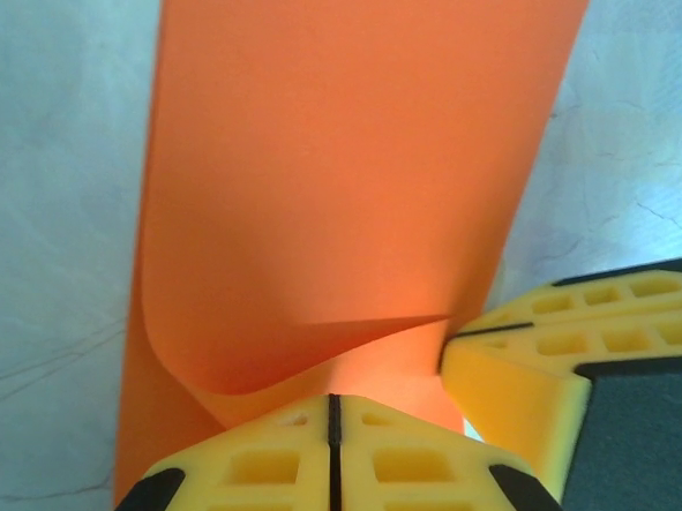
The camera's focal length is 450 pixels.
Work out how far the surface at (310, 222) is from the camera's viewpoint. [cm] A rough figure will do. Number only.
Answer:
8
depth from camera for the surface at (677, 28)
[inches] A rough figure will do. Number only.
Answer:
6
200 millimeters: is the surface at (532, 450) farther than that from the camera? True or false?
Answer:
false
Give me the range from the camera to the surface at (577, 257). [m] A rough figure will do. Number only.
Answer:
0.16
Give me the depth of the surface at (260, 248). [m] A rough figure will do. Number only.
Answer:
0.08
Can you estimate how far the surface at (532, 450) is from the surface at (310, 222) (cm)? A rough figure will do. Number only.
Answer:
7
